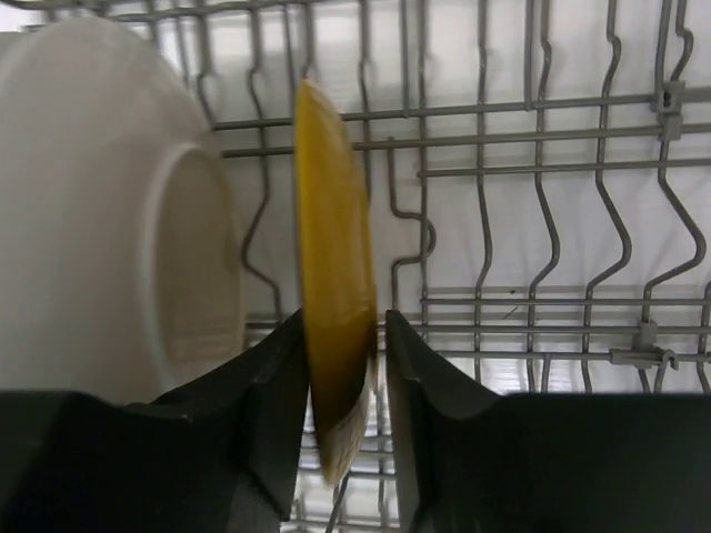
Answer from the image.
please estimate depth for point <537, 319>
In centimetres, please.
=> About 23.8 cm from the camera.
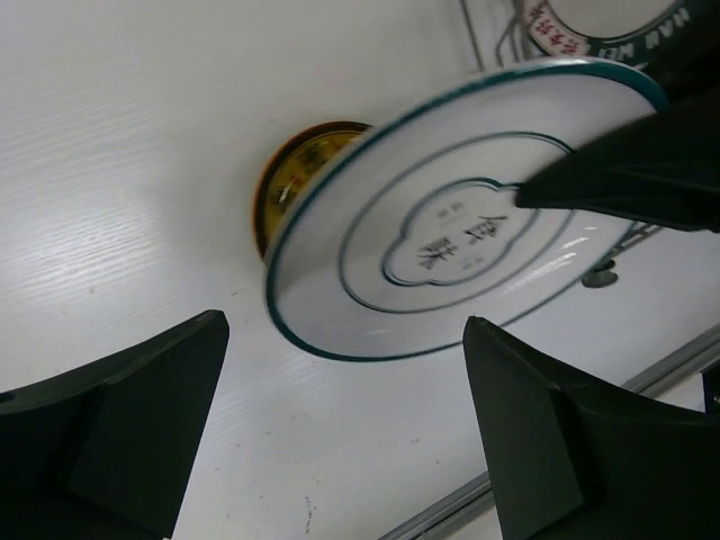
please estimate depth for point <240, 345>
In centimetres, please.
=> About 36.7 cm from the camera.
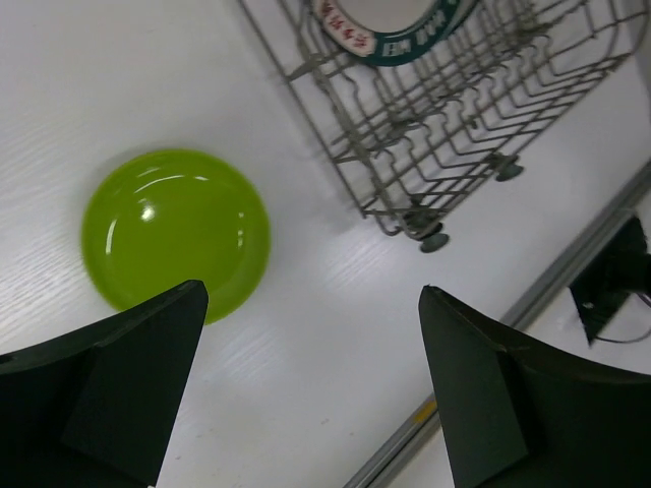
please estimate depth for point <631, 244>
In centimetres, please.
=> About 64.4 cm from the camera.
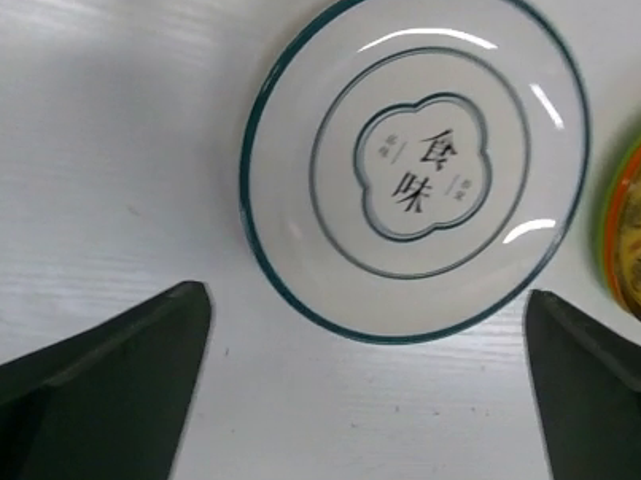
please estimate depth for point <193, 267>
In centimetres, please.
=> About 29.9 cm from the camera.
